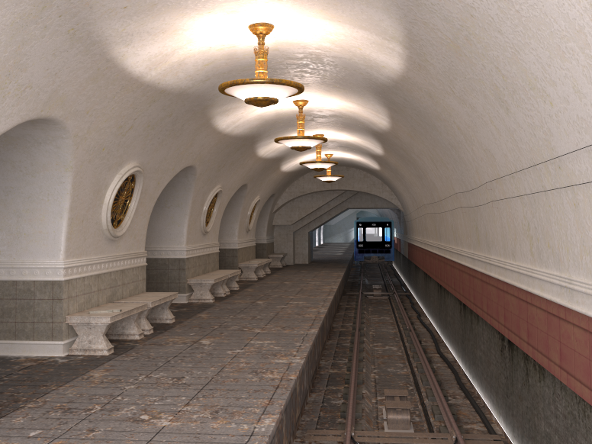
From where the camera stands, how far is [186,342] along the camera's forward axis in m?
9.79

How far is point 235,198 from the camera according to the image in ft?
66.6

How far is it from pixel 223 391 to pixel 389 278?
25.2 meters

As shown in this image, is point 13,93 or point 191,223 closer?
point 13,93

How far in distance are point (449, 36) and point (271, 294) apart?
11248 millimetres

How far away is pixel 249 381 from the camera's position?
7335 millimetres

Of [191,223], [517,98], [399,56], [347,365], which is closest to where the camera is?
[517,98]

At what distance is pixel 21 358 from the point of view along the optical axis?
8.66 metres

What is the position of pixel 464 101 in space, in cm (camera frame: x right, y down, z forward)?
(178, -128, 713)

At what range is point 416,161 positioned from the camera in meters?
14.0

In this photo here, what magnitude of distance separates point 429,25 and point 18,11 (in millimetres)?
3495

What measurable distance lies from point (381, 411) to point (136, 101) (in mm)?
5787

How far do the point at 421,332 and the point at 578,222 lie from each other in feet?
40.1

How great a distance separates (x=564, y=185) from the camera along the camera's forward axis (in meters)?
5.34

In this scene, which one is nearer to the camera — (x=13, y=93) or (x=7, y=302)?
(x=13, y=93)

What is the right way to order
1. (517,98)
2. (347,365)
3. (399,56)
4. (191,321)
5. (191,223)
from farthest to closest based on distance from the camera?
(191,223) > (347,365) > (191,321) > (399,56) > (517,98)

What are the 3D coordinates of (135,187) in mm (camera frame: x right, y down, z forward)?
(-2571, -557, 10793)

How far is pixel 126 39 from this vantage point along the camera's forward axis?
707 centimetres

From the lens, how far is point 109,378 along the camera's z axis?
294 inches

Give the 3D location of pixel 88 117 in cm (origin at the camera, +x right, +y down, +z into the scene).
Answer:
(-249, -125, 806)

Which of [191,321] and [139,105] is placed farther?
[191,321]

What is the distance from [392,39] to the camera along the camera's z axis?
23.2ft

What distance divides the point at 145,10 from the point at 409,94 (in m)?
3.87
